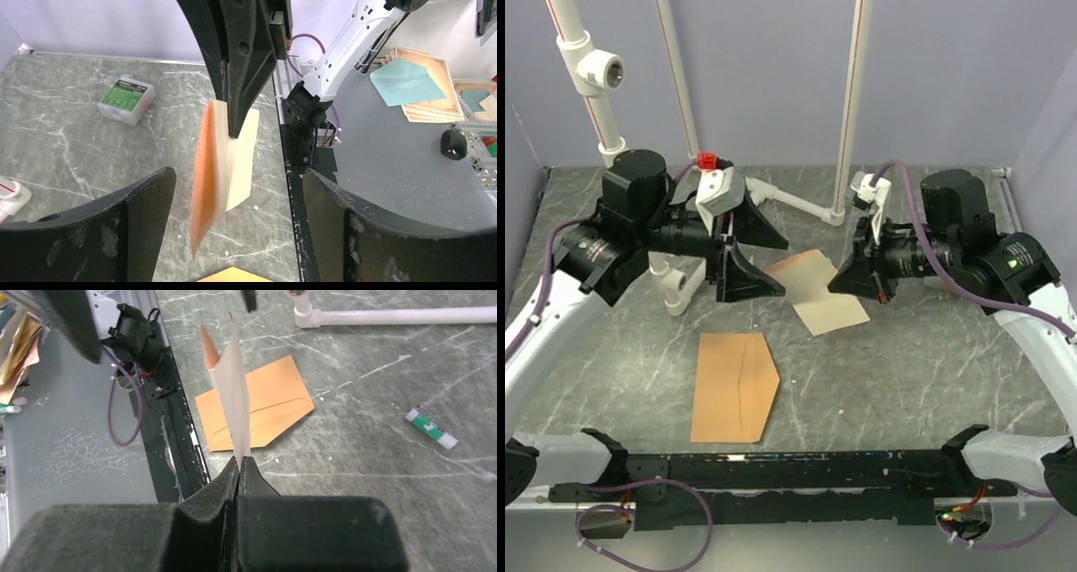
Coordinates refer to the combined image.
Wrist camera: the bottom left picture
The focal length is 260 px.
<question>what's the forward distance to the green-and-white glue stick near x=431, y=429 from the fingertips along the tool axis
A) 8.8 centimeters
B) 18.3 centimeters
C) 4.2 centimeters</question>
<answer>B</answer>
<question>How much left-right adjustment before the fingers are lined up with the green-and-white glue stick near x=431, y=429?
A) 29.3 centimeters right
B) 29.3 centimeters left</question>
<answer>A</answer>
